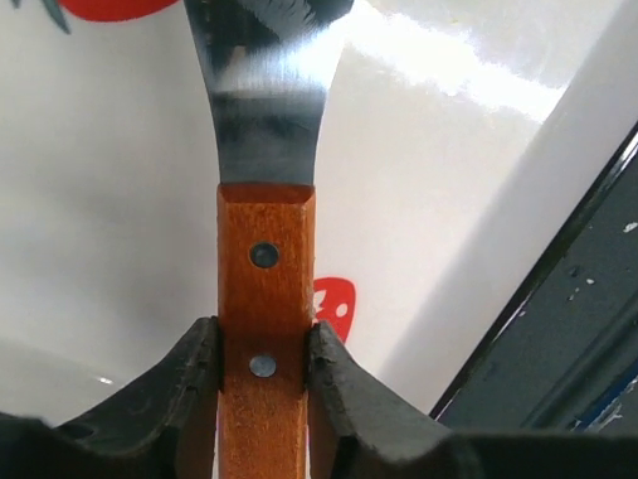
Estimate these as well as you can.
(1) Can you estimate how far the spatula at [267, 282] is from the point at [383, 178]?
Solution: My estimate is 0.06 meters.
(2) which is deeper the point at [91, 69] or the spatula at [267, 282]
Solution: The point at [91, 69] lies farther out.
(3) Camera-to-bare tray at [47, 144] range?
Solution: The camera is 0.15 meters from the bare tray at [47, 144].
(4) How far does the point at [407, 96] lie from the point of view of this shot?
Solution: Maybe 0.16 meters.
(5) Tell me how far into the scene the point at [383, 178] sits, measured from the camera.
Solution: The camera is 0.17 meters from the point at [383, 178].
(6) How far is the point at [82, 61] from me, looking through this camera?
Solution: The depth is 0.15 meters.
